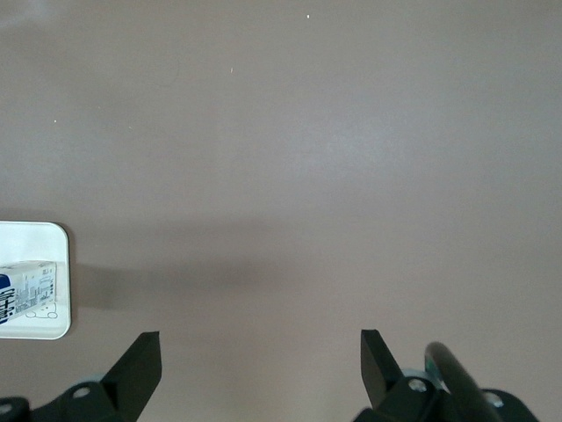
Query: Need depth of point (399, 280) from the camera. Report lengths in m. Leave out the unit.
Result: 0.611
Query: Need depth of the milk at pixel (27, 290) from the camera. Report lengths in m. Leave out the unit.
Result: 0.547
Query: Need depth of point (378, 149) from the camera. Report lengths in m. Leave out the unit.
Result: 0.589
